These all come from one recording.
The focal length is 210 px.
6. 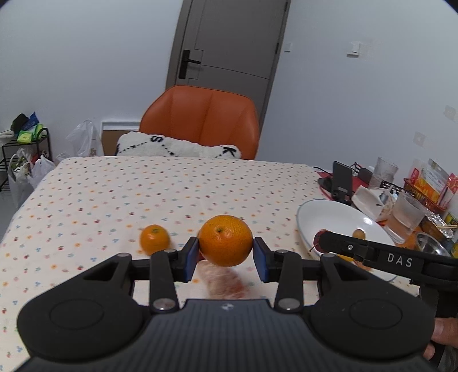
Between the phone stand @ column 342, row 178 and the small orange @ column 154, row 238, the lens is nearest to the small orange.
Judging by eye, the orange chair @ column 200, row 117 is 32.3 in from the camera.
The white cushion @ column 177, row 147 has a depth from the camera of 29.2 in.
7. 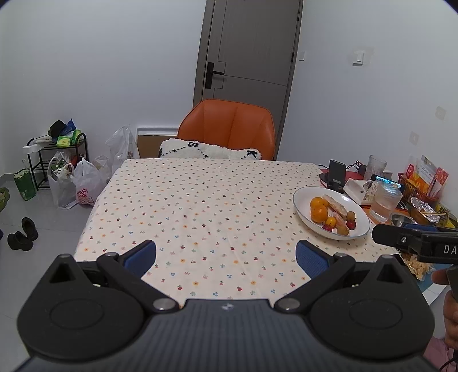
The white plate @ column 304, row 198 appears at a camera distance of 20.3 in.
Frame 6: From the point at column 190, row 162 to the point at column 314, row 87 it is 45.1 in.
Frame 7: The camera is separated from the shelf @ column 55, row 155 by 57.3 in.
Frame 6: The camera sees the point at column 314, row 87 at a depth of 47.3 in.
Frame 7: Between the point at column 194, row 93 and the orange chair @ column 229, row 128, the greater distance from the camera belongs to the point at column 194, row 93.
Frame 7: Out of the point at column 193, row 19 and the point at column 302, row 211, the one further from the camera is the point at column 193, row 19.
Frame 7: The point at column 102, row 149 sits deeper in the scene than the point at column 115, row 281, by 64.9 in.
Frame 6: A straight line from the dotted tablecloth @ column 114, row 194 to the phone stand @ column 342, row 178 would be 20.3 in long.
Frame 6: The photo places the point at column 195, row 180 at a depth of 17.0 in.
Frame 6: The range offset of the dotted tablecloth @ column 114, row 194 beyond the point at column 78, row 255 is 4.9 in.
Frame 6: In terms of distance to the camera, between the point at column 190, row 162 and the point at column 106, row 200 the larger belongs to the point at column 190, row 162.
